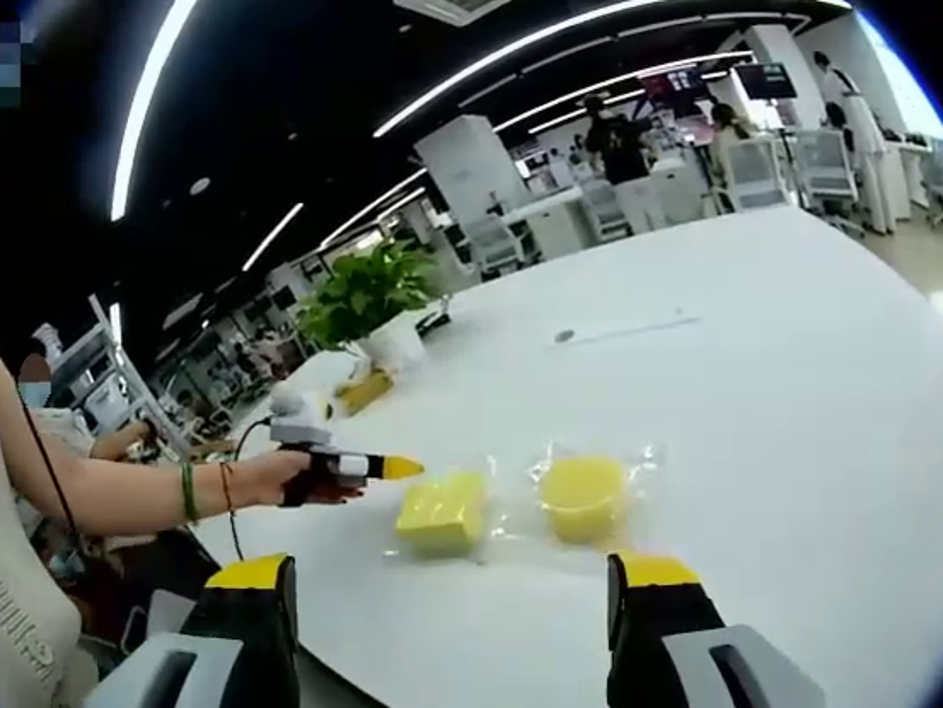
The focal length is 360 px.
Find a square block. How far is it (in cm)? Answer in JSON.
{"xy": [440, 512], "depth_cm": 35.4}
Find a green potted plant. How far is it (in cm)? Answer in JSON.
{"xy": [367, 292], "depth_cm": 79.4}
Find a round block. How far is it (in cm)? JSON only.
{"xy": [584, 495], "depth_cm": 28.2}
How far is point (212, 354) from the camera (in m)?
4.656
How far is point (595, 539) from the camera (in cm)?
27.9
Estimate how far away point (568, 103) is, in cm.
430.0
